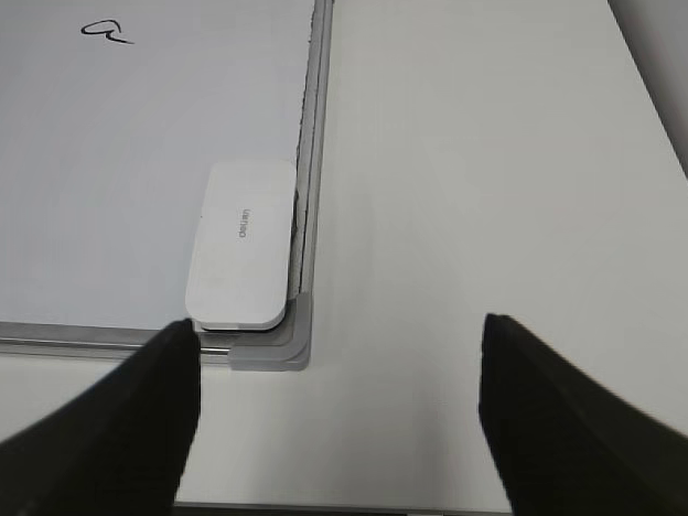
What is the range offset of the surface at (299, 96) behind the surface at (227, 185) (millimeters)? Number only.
75
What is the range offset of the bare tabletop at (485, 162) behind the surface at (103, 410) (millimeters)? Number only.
348
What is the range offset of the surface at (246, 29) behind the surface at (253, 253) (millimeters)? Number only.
162
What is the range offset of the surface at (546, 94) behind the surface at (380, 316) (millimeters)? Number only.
121
